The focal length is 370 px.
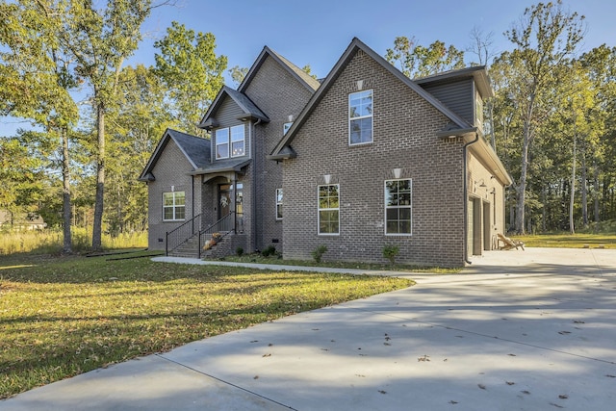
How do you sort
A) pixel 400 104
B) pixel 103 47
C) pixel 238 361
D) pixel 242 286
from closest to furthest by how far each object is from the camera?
pixel 238 361
pixel 242 286
pixel 400 104
pixel 103 47

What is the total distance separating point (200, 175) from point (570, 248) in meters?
18.6

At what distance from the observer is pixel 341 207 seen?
13086 millimetres

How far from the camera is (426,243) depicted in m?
11.4

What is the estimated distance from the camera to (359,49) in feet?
41.7

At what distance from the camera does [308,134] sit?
45.7 ft

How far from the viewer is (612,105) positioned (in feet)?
120

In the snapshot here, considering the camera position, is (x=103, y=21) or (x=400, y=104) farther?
(x=103, y=21)

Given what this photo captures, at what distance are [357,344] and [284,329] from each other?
3.70 ft

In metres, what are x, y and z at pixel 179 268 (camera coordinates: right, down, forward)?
(-4.41, 2.15, 12.66)

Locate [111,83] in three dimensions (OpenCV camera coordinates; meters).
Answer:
(-11.10, -6.89, 20.81)

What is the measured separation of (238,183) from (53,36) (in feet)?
30.0

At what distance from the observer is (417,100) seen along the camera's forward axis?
461 inches

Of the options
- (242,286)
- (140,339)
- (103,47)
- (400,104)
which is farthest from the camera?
(103,47)

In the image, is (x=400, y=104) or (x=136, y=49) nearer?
(x=400, y=104)

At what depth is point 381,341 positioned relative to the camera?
14.9 feet

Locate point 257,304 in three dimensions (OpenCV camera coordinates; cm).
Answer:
(-90, 178, 661)

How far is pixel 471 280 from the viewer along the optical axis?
29.0 feet

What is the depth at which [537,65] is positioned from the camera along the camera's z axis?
27.3m

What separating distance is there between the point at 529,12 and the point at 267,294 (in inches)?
1142

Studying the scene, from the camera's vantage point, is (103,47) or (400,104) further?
(103,47)

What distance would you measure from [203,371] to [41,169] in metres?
22.3

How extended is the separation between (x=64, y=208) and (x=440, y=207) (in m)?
19.5
